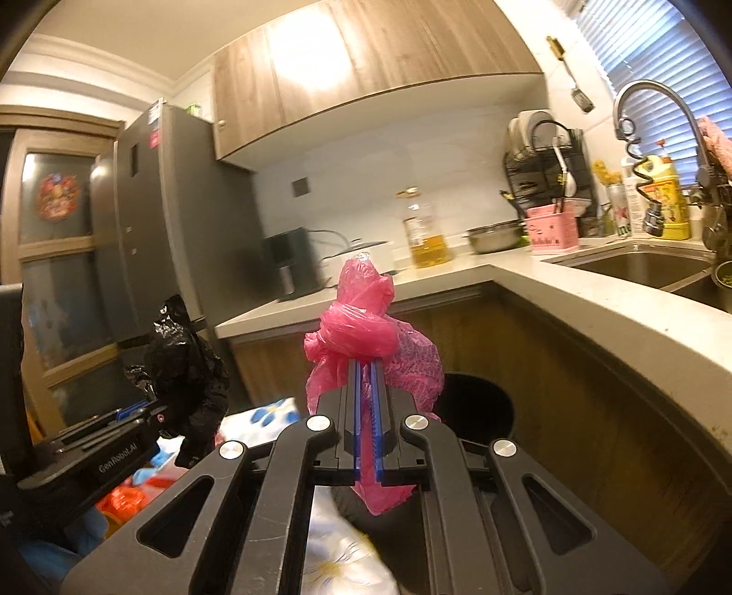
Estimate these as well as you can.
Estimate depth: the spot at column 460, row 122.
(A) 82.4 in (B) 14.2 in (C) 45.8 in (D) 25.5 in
C
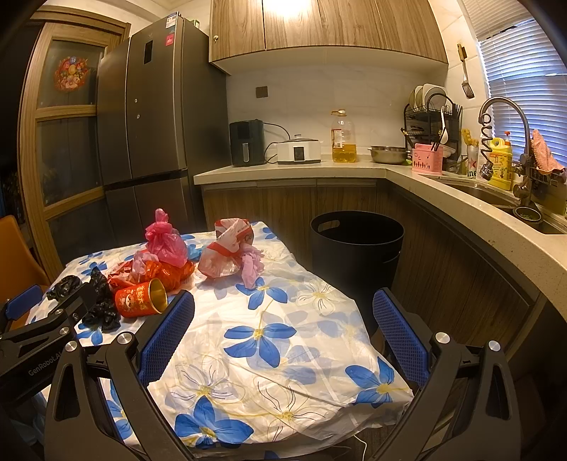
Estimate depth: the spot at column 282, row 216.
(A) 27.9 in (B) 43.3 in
B
